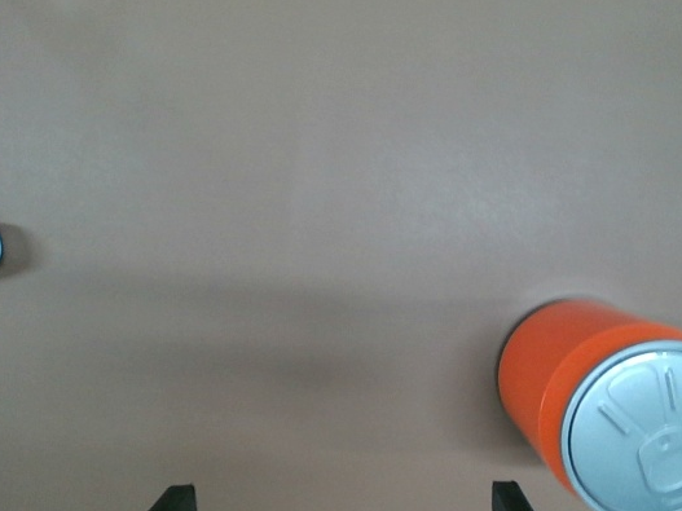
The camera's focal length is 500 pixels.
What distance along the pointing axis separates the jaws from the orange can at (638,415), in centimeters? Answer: Something like 23.5 cm.
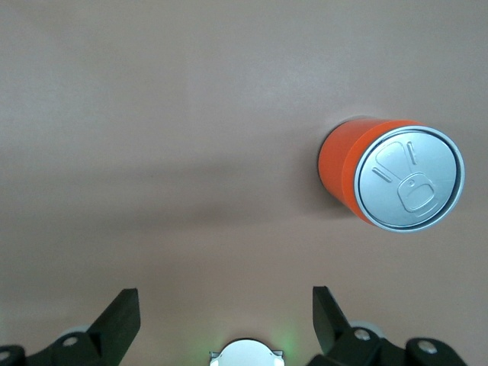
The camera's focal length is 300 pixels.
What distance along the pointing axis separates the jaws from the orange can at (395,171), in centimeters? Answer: Something like 27.3 cm.
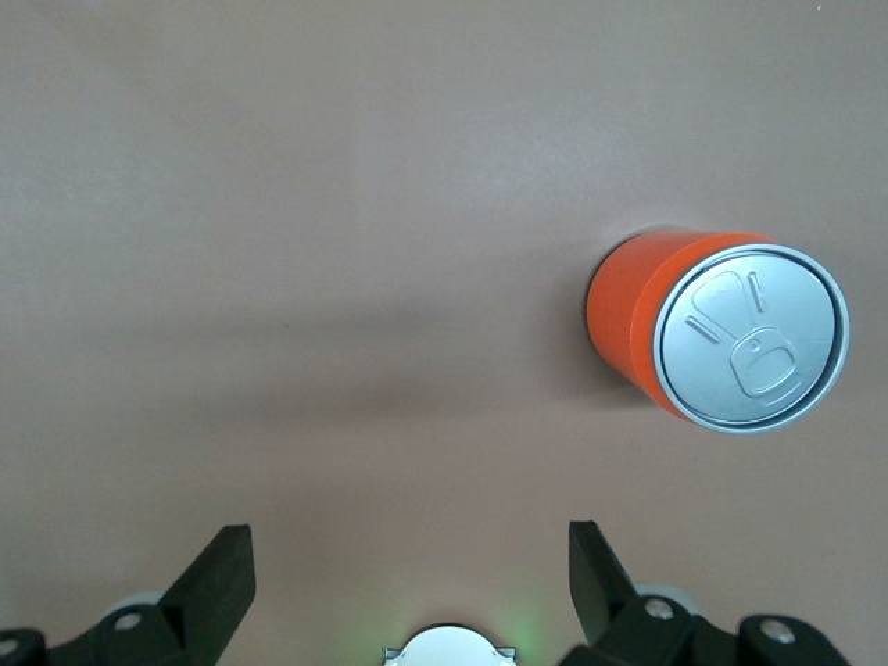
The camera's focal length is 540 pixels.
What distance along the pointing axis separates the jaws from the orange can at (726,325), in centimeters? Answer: Something like 28.2 cm.
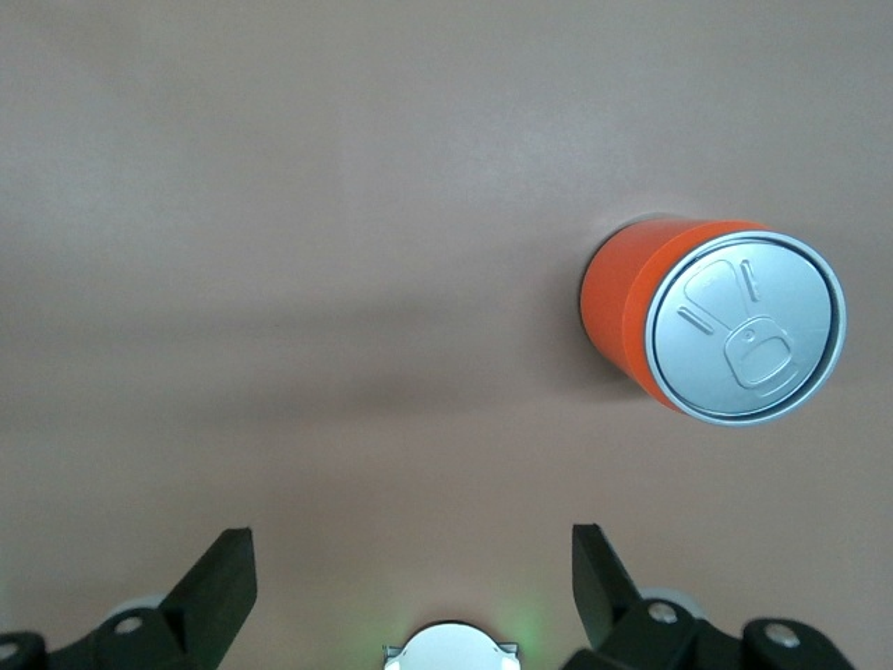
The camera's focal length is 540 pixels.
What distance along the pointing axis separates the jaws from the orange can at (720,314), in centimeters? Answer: Something like 27.5 cm.
